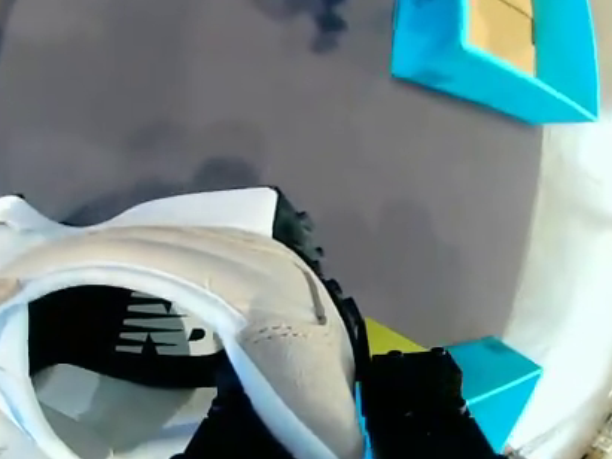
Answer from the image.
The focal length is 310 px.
> Does the camera see point (171, 38) from a shorter distance than point (505, 60)?
Yes
> What's the length of the vector from point (407, 191) to point (505, 60)? Use m. Digits only.
0.289
> In terms of distance to the camera, which is greater: point (582, 243) or point (204, 36)?
point (582, 243)
> Is point (572, 406) set back farther from the camera than point (407, 191)?
Yes
